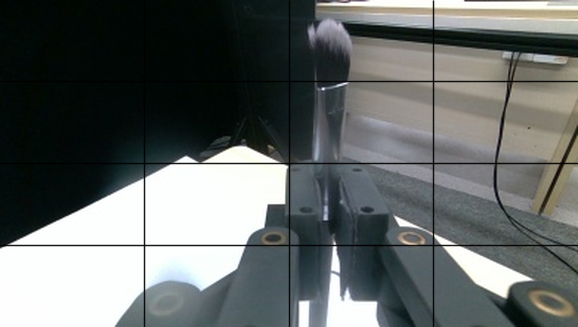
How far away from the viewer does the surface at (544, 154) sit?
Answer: 43.1 in
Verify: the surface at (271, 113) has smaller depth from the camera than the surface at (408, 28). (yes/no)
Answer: no
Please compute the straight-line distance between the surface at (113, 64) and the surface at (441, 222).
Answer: 48.3 in
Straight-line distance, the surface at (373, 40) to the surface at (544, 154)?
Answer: 29.9 in
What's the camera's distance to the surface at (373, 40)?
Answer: 51.9 in
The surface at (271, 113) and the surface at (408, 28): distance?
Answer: 24.8 in
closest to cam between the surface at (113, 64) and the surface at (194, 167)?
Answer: the surface at (194, 167)
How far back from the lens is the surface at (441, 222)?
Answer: 48.9 in
